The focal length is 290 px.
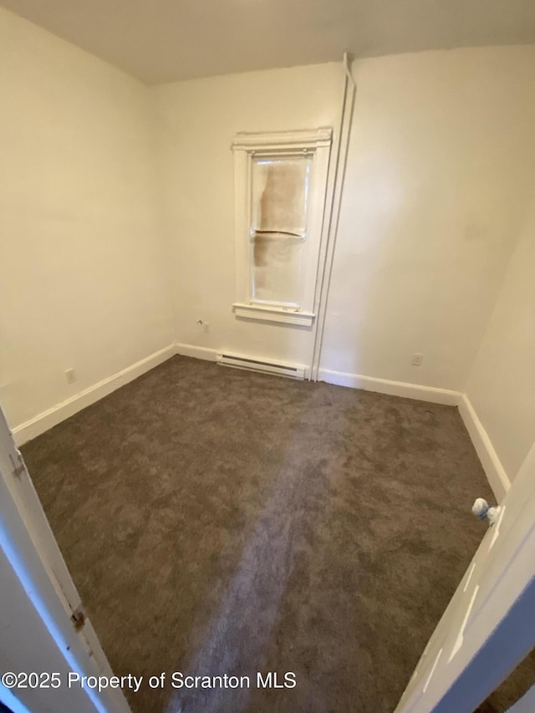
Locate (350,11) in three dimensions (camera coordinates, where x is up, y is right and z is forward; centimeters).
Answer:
(172, 41, 144)

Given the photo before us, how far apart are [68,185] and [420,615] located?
117 inches

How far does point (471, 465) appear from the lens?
1.87 metres

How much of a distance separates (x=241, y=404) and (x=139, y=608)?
1.43 m

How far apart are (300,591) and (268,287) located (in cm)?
222

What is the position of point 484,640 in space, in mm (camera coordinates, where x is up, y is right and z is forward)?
(-421, 321, 427)

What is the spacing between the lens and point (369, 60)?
1.84m

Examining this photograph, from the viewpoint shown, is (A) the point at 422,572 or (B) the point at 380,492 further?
(B) the point at 380,492

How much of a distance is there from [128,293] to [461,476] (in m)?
2.82

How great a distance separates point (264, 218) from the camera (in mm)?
2477

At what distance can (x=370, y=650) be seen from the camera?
3.40 feet

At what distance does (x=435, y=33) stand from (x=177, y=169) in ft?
6.38

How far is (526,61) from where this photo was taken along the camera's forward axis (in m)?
1.65

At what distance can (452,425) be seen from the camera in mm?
2229

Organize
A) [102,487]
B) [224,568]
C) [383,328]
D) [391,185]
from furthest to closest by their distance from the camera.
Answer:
1. [383,328]
2. [391,185]
3. [102,487]
4. [224,568]

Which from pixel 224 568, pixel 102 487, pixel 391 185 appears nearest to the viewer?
pixel 224 568

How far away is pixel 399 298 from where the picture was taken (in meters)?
2.32

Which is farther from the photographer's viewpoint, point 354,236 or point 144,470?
point 354,236

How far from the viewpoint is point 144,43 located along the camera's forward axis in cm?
175

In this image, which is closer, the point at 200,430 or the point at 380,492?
the point at 380,492

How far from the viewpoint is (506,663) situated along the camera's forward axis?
1.43 ft

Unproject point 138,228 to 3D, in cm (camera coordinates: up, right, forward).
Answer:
(110, -111, 249)

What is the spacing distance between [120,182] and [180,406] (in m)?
1.82
